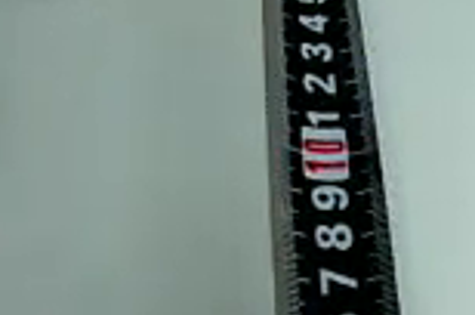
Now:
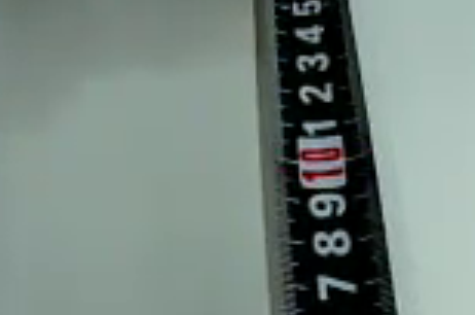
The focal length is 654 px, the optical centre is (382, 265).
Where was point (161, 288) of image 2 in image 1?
[172, 96]
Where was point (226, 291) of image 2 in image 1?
[229, 94]
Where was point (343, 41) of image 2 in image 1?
out of view
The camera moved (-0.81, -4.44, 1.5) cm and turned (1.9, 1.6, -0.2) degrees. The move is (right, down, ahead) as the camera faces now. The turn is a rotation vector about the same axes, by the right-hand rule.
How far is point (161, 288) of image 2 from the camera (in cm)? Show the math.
Same point in image 1: (172, 96)
Lens distortion: too large to triangulate
Depth ≈ 14.6 cm
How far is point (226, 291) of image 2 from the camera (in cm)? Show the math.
Same point in image 1: (229, 94)
Lens distortion: too large to triangulate
Depth ≈ 14.5 cm
